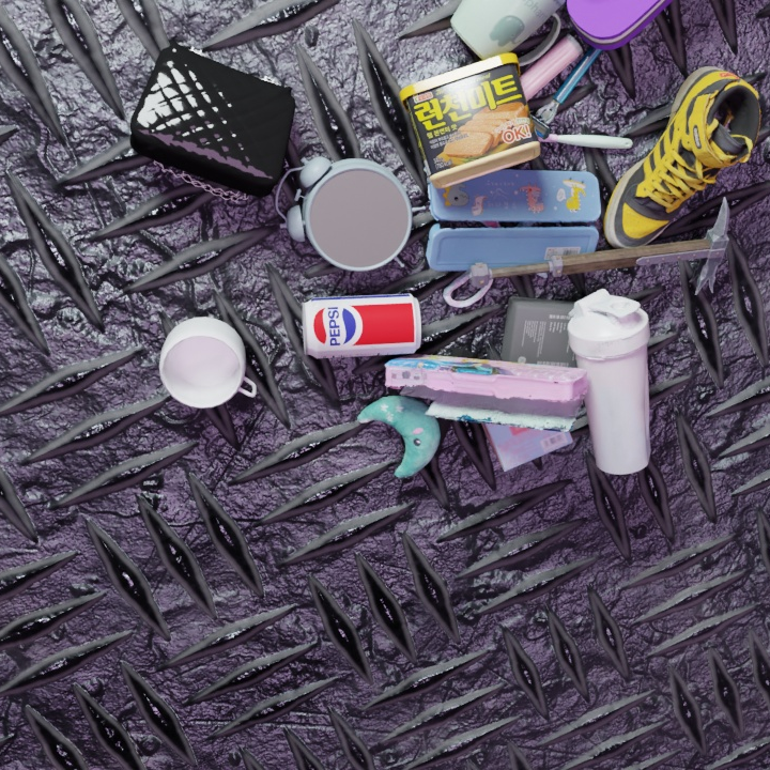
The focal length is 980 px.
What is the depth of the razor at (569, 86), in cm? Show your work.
Edge pixels: (591, 47), (536, 136)
Real size across the line of sight ≈ 11.9 cm
Apparent size = √((591 − 536)² + (136 − 47)²) = 105 px
Distance = focal length × real size ÷ apparent size = 980 × 11.9 ÷ 105 = 111.1 cm
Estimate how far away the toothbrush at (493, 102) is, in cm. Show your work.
Edge pixels: (407, 112), (582, 53)
Real size across the line of sight ≈ 20.8 cm
Apparent size = √((582 − 407)² + (112 − 53)²) = 185 px
Distance = focal length × real size ÷ apparent size = 980 × 20.8 ÷ 185 = 110.2 cm
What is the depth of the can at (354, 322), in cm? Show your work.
Edge pixels: (302, 328), (421, 323)
Real size across the line of sight ≈ 13.8 cm
Apparent size = √((421 − 302)² + (328 − 323)²) = 119 px
Distance = focal length × real size ÷ apparent size = 980 × 13.8 ÷ 119 = 113.6 cm
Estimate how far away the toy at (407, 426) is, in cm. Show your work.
Edge pixels: (380, 397), (427, 464)
Real size across the line of sight ≈ 10.1 cm
Apparent size = √((427 − 380)² + (464 − 397)²) = 82 px
Distance = focal length × real size ÷ apparent size = 980 × 10.1 ÷ 82 = 120.7 cm
